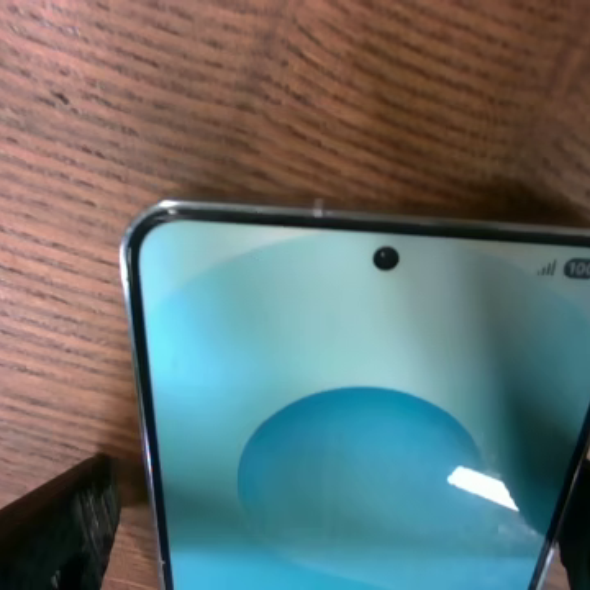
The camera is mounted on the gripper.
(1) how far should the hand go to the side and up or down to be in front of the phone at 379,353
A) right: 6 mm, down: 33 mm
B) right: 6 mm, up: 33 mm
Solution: B) right: 6 mm, up: 33 mm
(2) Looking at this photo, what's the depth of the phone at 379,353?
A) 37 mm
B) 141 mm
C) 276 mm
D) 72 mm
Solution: D) 72 mm
